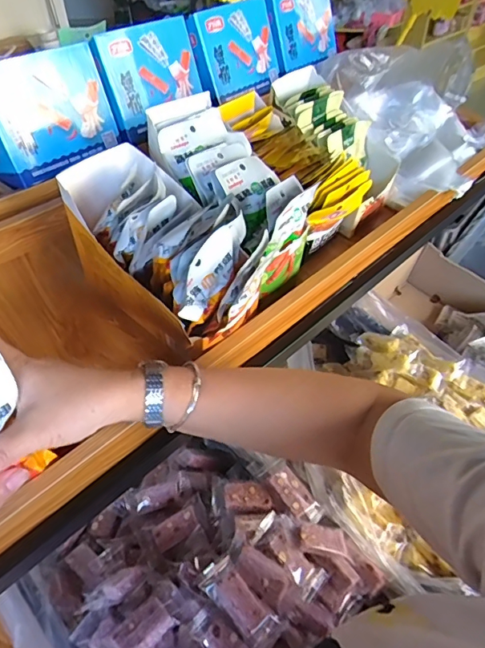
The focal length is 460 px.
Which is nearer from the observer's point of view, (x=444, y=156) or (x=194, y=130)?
(x=194, y=130)

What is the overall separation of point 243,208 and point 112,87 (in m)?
0.329

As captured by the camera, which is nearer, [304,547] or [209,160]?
[209,160]

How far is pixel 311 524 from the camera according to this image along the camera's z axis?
60.7 centimetres

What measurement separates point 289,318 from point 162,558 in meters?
0.372

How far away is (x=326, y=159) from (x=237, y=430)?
15.45 inches

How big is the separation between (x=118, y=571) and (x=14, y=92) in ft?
2.047

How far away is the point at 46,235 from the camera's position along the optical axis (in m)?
0.613

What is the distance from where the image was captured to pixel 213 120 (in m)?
0.548

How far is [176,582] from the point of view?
1.955 ft

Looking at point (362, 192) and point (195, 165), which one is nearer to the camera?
point (195, 165)

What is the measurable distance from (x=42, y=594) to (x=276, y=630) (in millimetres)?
296

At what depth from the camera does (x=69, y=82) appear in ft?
2.000

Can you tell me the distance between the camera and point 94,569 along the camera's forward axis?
64.1 centimetres

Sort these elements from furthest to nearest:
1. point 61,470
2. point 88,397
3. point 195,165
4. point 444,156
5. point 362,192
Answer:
point 444,156 → point 362,192 → point 195,165 → point 61,470 → point 88,397

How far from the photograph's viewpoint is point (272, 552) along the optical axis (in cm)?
59.1

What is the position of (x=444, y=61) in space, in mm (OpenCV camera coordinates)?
(353, -459, 792)

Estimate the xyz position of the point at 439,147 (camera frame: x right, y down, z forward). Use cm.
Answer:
(29.6, -26.5, 68.8)

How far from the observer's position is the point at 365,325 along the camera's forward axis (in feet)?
2.895

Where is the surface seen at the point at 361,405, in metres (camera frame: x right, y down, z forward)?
(0.096, 0.065, 0.380)

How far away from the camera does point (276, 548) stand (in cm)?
59.1

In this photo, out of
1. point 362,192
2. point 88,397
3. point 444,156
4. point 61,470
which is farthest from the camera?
point 444,156

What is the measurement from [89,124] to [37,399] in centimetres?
46.0
